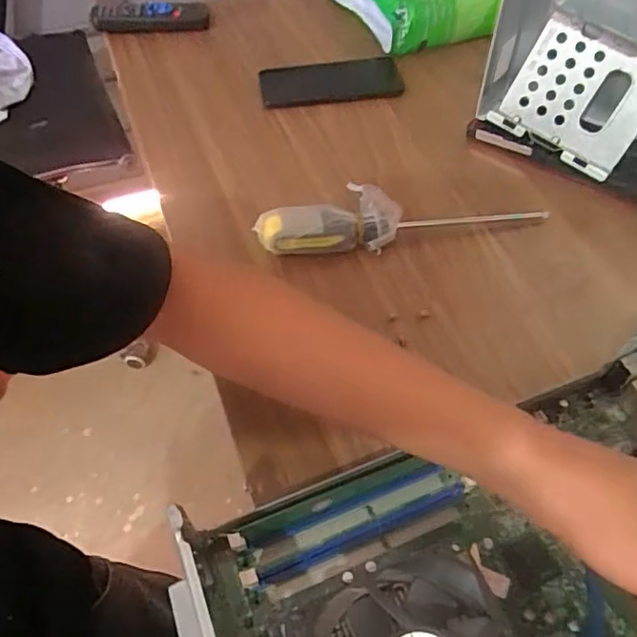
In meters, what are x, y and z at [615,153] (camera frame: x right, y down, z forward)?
(0.287, -0.160, 0.552)

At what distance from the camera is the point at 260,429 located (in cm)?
39.7

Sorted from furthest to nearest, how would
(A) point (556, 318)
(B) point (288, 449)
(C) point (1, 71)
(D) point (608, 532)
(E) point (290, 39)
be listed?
(C) point (1, 71)
(E) point (290, 39)
(A) point (556, 318)
(B) point (288, 449)
(D) point (608, 532)

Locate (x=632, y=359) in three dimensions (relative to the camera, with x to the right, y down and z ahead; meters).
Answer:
(0.209, 0.027, 0.381)

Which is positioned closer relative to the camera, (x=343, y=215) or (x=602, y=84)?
(x=343, y=215)

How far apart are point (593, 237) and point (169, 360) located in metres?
0.977

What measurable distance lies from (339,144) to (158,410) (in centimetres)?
83.9

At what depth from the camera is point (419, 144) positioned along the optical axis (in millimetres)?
581

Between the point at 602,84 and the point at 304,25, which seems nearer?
the point at 602,84

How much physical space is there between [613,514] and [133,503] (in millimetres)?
1012

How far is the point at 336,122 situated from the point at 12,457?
3.119 feet

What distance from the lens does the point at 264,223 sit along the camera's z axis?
470mm

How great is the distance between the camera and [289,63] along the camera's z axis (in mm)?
701

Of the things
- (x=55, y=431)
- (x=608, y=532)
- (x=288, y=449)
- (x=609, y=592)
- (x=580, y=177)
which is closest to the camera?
(x=608, y=532)

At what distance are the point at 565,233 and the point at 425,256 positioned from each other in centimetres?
13.5

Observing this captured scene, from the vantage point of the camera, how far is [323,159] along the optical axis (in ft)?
1.904

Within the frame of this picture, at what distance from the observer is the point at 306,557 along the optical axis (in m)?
0.338

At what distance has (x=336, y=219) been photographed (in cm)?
48.3

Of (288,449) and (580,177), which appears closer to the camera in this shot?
(288,449)

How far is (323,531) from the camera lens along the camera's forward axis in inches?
13.71

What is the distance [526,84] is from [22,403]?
3.805 feet

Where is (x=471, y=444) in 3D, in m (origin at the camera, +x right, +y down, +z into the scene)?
(0.073, 0.060, 0.276)

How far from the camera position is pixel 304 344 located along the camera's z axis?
314 millimetres
